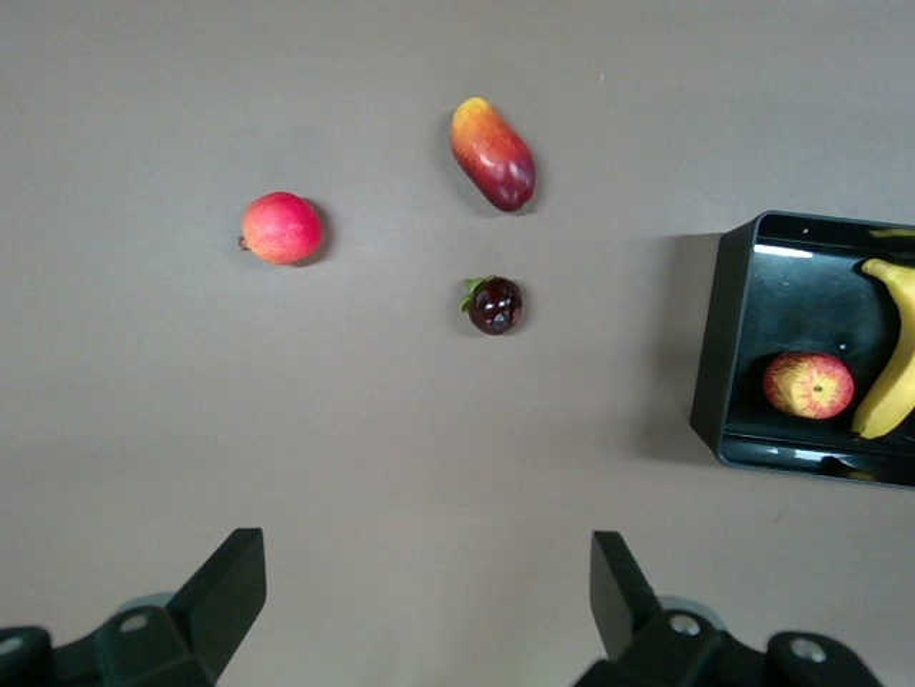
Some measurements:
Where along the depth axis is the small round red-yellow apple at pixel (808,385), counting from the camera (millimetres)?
547 millimetres
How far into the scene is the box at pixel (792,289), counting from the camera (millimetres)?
603 millimetres
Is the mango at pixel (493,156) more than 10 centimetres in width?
No
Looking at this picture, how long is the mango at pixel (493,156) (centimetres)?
11.7 centimetres
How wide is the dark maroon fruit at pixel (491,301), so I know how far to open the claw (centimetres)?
6.2 centimetres
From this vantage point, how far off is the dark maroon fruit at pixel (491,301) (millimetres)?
572 millimetres
